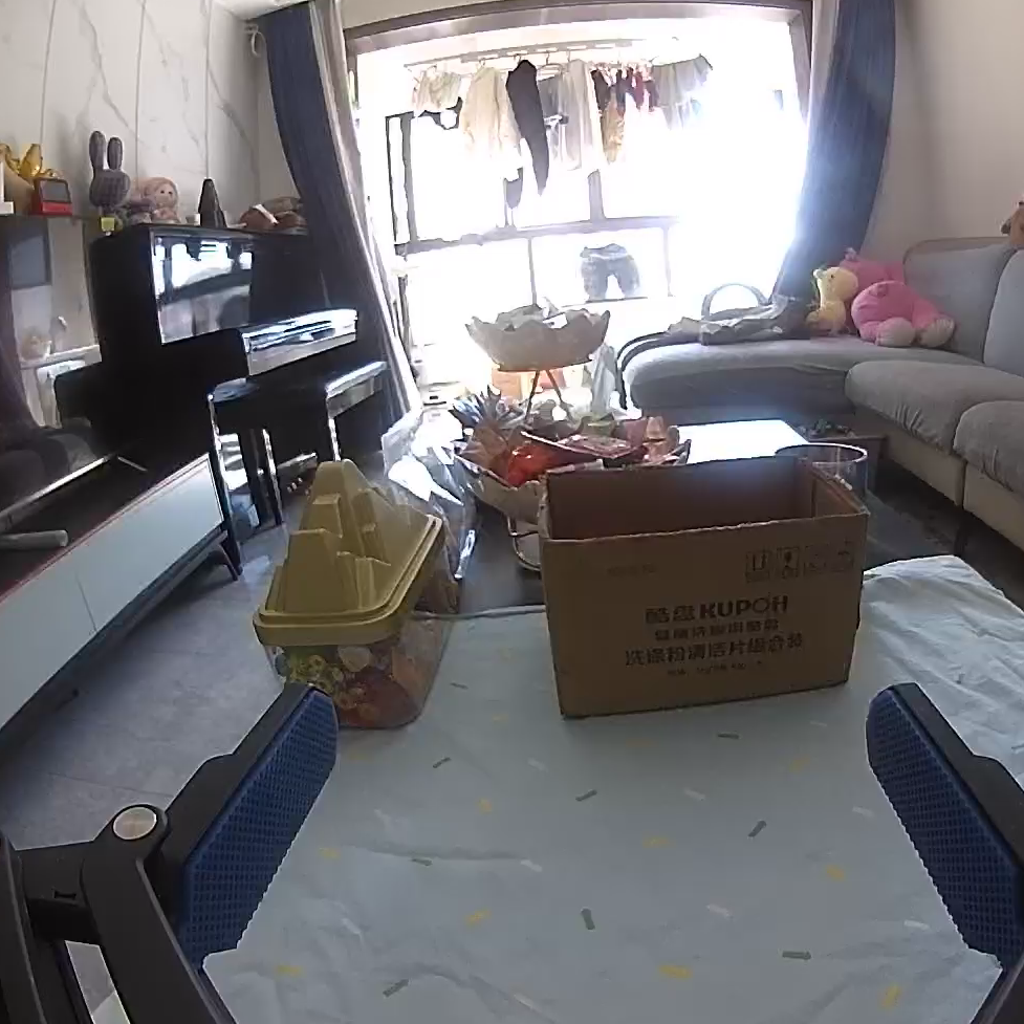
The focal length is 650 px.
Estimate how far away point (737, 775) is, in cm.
40.5
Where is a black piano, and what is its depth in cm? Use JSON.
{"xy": [221, 336], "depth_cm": 152.2}
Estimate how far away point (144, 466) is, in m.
1.503
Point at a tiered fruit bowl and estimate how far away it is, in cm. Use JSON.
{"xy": [538, 336], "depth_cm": 76.1}
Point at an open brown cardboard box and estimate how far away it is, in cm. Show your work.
Location: (702, 597)
Edges: (544, 598), (863, 571)
Size in the image = √((863 − 544)² + (598 − 571)²) = 320 px
Physical size ≈ 23.1 cm
Depth = focal length × physical size / size in the image = 650 × 23.1 / 320 = 46.9 cm
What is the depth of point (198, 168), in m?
2.039
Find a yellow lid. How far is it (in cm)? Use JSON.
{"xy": [352, 598], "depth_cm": 44.5}
